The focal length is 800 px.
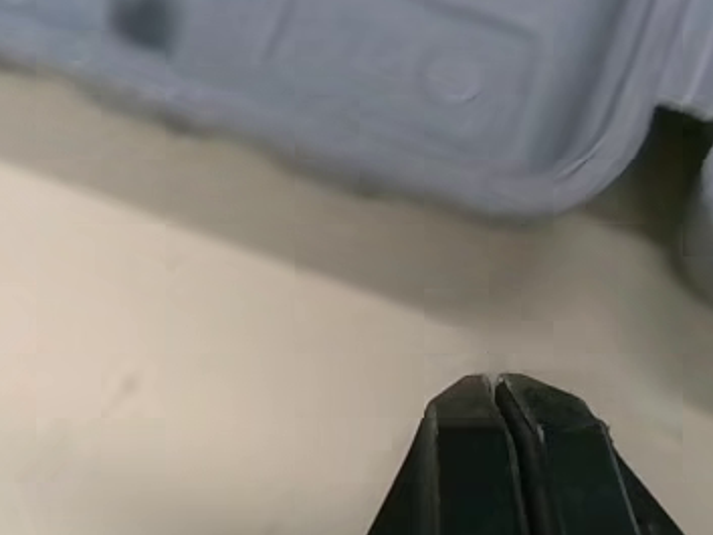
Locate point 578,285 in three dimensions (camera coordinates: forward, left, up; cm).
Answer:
(10.0, -2.9, -0.2)

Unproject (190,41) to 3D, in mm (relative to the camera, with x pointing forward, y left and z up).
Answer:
(105, 21, 28)

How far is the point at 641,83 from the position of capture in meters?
0.091

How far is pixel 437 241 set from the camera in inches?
4.00

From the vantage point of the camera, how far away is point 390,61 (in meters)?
0.101

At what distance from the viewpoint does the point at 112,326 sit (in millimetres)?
105

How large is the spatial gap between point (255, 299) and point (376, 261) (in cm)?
1.6

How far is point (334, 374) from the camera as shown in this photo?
10.2 centimetres

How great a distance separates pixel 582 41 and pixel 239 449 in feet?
0.219

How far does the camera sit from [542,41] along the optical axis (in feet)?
0.324

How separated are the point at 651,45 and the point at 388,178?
0.113ft

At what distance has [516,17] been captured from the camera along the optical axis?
100 millimetres

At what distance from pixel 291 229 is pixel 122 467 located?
0.122ft

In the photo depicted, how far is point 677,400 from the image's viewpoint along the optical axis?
3.82 inches

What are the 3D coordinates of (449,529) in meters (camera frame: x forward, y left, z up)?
(0.063, -0.008, -0.022)

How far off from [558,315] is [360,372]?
26 mm

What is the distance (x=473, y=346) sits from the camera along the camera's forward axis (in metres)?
0.100

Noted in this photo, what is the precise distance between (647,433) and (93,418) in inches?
2.79
